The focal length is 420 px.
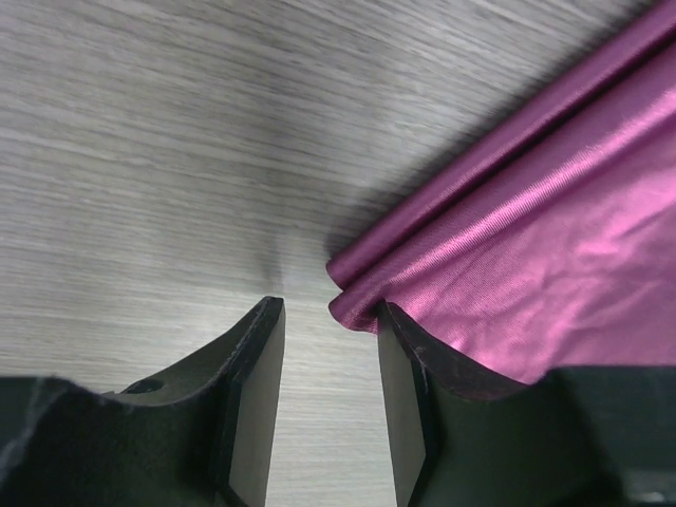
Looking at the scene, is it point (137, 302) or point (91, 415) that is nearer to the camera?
point (91, 415)

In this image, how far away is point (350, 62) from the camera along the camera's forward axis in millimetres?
114

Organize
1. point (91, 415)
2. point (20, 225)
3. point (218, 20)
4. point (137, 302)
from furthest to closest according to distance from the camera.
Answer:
point (137, 302) > point (20, 225) > point (218, 20) > point (91, 415)

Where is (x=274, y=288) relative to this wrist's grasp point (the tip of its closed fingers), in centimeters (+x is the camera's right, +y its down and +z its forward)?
(-2.1, -0.6, 0.8)

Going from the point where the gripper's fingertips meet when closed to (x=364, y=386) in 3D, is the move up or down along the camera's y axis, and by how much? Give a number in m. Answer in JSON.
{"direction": "down", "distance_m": 0.047}

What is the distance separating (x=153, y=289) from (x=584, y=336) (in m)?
0.202

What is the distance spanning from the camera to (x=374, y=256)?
5.79 inches

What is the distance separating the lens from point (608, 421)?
0.103ft

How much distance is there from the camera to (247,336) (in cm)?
10.6

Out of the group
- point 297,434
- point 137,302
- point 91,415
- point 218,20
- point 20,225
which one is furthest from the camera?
point 297,434

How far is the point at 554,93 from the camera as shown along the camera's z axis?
126mm

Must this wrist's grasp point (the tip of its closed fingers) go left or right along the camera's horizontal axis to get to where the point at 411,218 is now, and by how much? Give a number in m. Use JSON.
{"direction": "right", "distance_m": 0.028}

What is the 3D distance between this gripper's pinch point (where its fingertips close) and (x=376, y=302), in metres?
0.017

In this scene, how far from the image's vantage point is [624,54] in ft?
0.397

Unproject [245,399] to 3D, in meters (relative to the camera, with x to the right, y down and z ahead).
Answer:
(-0.019, 0.029, 0.084)

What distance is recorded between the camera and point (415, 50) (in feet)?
0.376

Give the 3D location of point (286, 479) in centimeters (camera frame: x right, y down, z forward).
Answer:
(-3.2, 13.6, 25.0)

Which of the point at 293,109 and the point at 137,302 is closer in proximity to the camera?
the point at 293,109

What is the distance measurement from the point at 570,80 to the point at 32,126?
6.05 inches

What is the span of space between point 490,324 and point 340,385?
3.01 inches

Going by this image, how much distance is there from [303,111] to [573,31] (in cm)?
8.2

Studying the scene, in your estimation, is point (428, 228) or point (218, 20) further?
point (428, 228)

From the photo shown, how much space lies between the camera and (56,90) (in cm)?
10.4

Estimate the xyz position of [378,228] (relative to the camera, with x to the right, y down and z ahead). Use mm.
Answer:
(14, -9, 145)

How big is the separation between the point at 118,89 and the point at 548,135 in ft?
0.418

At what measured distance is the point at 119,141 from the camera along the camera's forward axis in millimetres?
115

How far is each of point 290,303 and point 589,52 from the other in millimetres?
131
